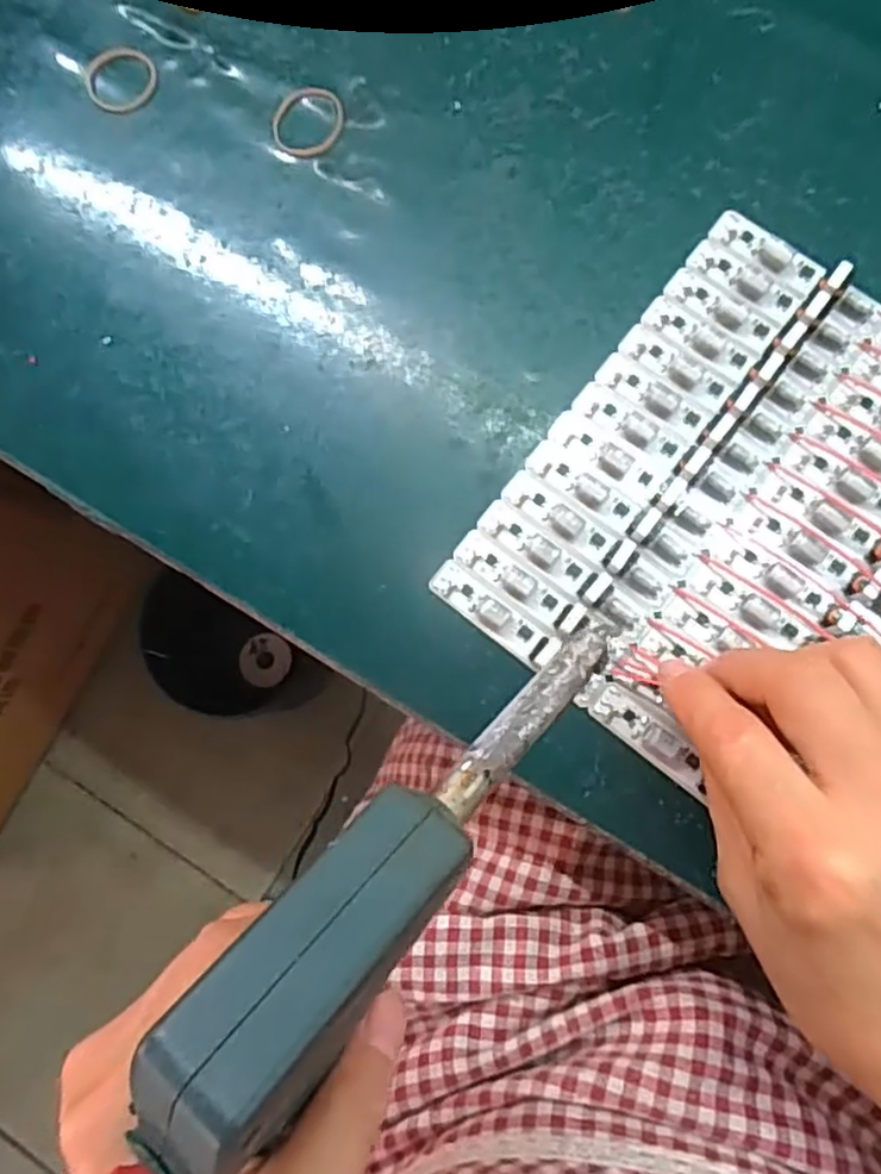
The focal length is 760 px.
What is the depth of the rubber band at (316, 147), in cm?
32.5
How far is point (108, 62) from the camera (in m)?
0.336
